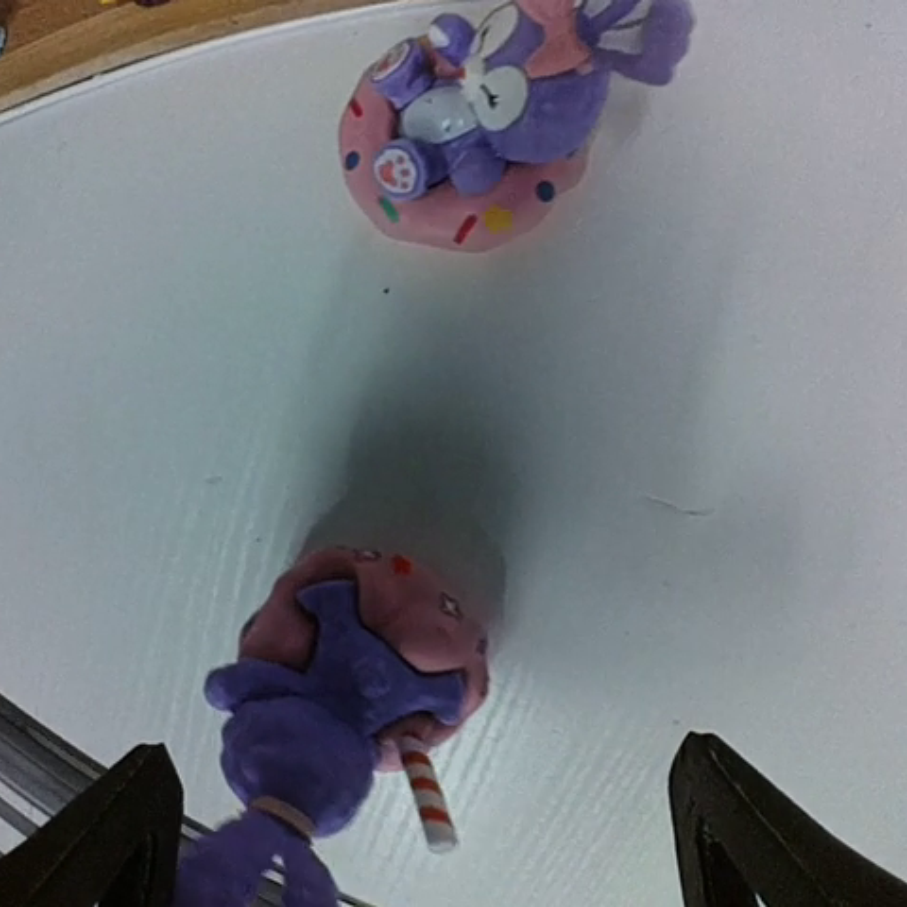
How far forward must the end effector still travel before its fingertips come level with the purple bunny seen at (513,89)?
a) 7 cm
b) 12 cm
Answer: a) 7 cm
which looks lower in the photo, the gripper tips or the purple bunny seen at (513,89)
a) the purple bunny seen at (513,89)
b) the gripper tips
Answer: b) the gripper tips
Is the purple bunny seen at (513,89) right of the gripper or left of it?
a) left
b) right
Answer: b) right
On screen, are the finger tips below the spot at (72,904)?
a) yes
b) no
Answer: b) no
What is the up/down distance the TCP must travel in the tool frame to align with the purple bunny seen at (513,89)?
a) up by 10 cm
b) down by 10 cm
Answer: a) up by 10 cm
